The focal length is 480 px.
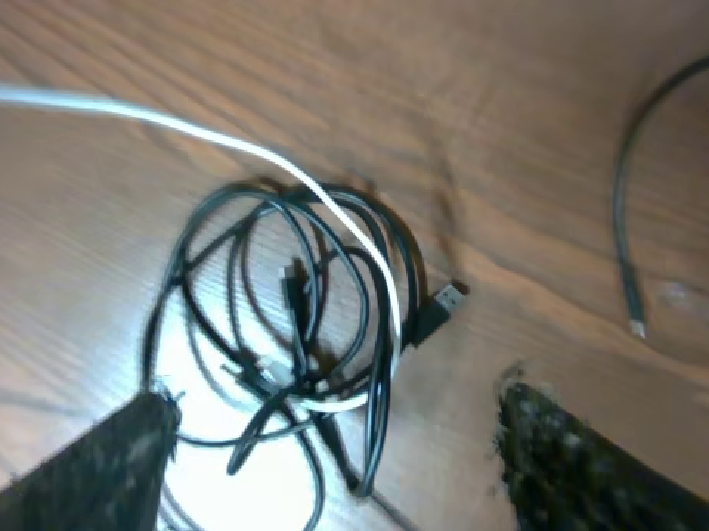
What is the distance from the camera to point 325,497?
0.961 ft

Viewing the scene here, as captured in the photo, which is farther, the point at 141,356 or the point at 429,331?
the point at 141,356

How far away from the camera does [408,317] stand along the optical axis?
276 mm

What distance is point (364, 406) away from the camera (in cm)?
28.4

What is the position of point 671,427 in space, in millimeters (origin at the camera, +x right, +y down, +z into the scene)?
(170, 87, 268)

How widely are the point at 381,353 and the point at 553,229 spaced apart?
115 millimetres

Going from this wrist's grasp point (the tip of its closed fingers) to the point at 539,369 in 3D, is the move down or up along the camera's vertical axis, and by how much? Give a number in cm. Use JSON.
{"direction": "down", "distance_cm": 2.3}

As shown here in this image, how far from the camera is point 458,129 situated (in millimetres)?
263

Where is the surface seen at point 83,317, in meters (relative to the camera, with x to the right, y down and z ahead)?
(-0.175, 0.034, 0.299)

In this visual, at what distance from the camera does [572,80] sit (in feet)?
0.837

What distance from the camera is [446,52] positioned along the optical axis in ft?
0.853

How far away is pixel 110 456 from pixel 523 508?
7.1cm

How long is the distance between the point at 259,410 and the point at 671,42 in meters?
0.297

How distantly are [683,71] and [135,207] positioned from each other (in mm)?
309

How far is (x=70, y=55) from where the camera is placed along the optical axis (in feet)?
0.925

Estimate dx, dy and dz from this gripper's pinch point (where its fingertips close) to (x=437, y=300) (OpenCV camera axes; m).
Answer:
(0.052, -0.015, 0.177)

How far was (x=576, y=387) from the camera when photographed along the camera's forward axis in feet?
0.888

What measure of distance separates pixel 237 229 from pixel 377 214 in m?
0.084

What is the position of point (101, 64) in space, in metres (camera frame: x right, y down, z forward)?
(-0.154, -0.123, 0.280)

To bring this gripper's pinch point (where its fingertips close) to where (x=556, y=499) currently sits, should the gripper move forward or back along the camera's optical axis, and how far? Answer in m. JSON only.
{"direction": "back", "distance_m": 0.017}

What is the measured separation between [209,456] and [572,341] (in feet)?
0.747

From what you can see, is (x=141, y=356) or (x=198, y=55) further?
(x=141, y=356)

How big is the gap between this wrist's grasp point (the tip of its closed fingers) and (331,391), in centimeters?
19.1

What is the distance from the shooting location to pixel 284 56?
0.882ft
